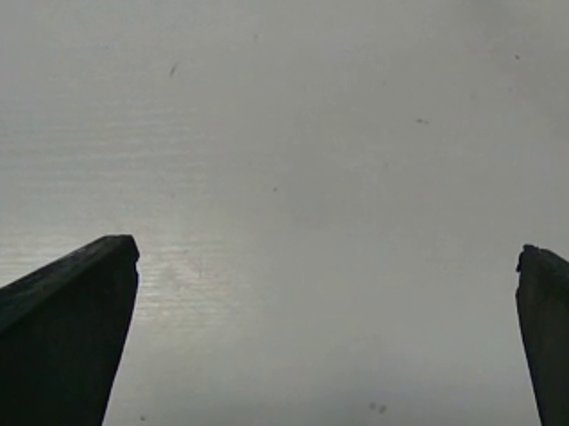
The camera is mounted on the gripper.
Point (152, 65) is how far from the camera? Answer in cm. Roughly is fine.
I'd estimate 39 cm.

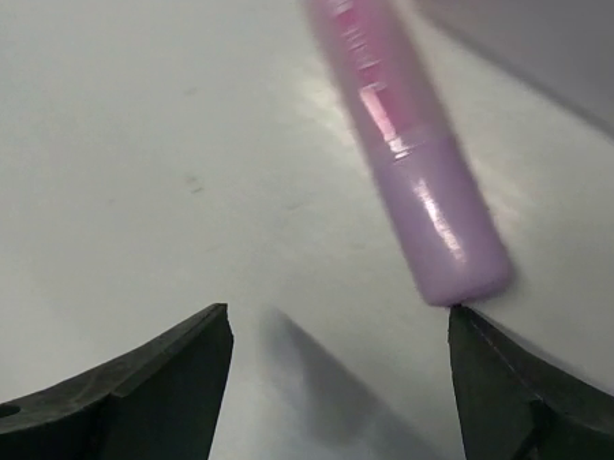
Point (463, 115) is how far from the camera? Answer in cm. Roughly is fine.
I'd estimate 15 cm.

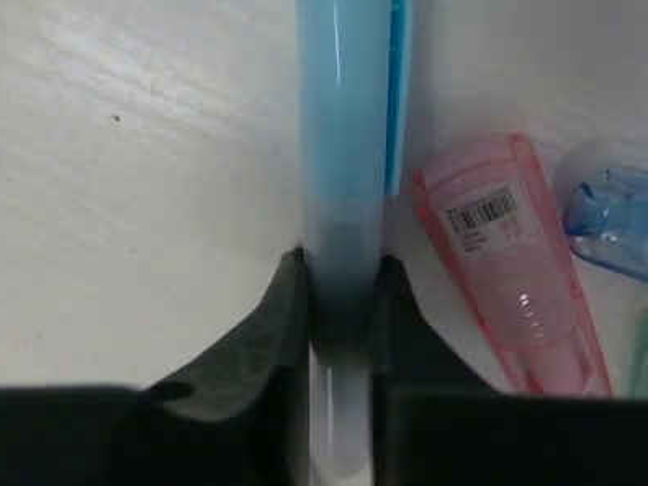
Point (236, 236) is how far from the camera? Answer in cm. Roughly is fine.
I'd estimate 15 cm.

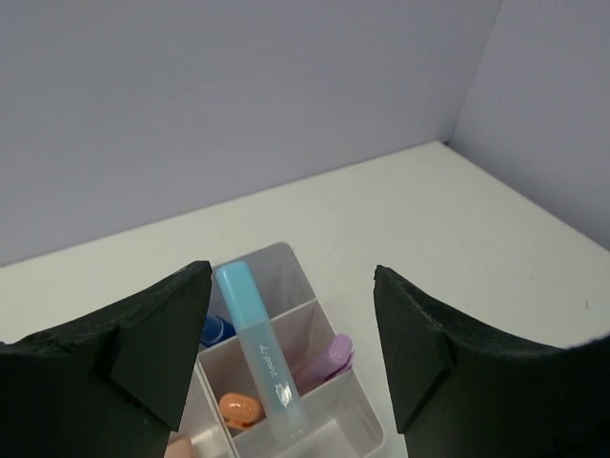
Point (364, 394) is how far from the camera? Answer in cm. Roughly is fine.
I'd estimate 26 cm.

